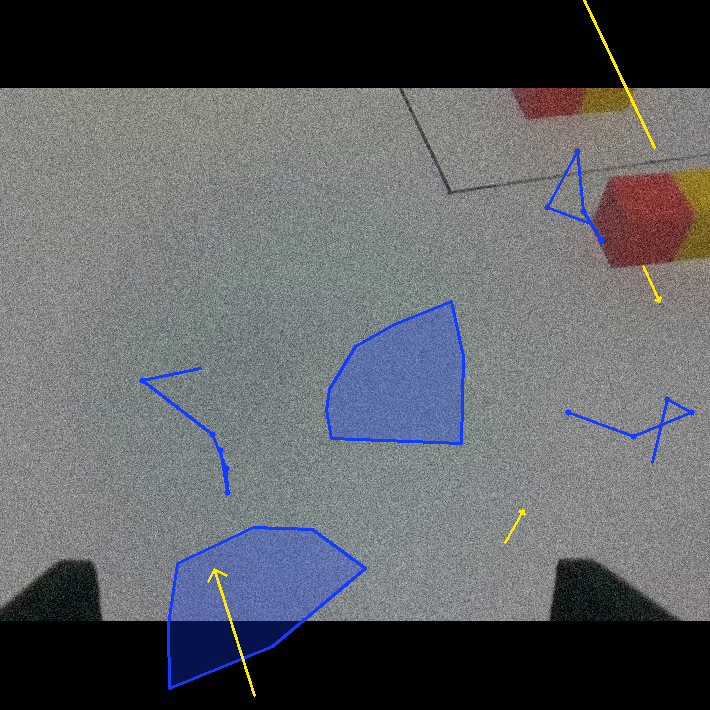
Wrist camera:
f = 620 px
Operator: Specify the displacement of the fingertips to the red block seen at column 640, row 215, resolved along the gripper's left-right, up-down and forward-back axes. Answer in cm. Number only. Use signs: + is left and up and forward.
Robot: [-21.5, +1.6, +32.7]
